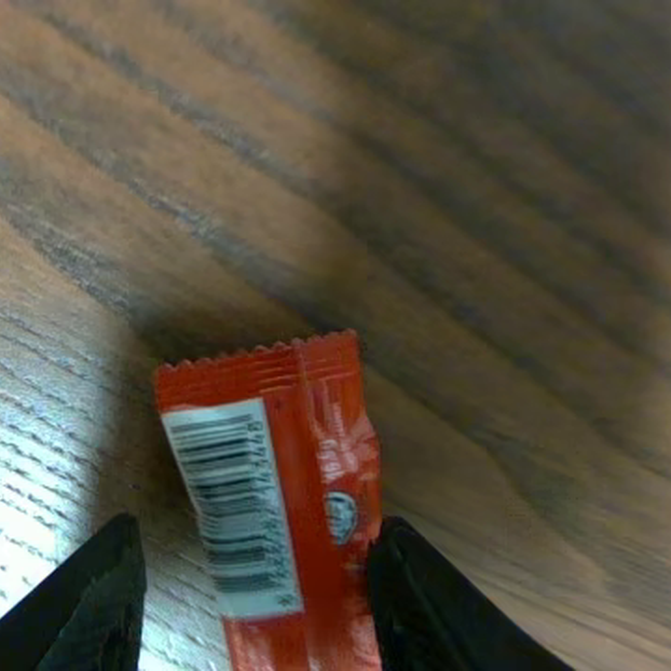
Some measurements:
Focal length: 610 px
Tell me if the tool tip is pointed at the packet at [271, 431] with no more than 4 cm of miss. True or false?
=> True
